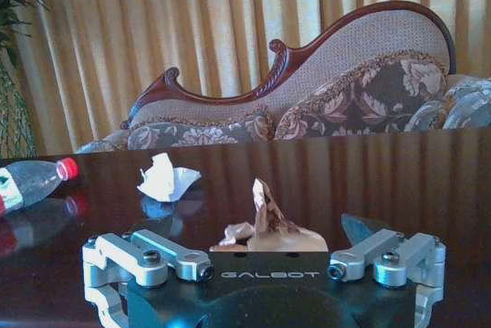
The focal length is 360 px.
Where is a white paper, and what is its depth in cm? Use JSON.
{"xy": [165, 178], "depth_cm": 45.7}
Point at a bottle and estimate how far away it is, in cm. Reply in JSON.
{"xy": [8, 189], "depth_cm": 46.7}
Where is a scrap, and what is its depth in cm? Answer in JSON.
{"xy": [267, 227], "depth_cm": 35.3}
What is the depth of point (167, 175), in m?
0.457
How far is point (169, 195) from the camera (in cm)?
44.5
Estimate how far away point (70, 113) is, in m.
2.639
